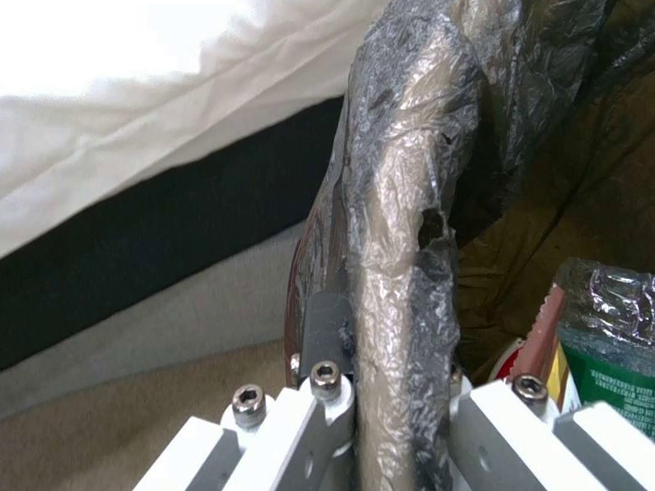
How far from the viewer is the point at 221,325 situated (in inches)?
25.83

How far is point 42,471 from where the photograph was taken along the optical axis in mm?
614

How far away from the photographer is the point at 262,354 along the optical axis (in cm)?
69.7

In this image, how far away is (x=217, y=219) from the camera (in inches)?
20.22

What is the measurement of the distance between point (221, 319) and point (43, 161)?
34.5 cm

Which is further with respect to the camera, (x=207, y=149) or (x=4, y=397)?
(x=4, y=397)

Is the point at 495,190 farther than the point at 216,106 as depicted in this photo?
No

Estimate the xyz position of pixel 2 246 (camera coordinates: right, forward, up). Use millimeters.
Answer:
(-278, 344, -1)

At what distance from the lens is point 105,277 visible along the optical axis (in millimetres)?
483

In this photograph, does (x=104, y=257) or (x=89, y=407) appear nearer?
(x=104, y=257)

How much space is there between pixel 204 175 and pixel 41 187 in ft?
0.532

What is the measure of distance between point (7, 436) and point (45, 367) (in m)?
0.119

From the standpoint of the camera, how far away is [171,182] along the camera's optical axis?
457 millimetres

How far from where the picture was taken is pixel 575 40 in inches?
5.34

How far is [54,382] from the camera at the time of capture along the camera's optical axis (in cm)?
65.2

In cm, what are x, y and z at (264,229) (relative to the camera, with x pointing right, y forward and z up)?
(-8.7, 56.1, 1.6)

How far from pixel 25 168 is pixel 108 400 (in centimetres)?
42.6
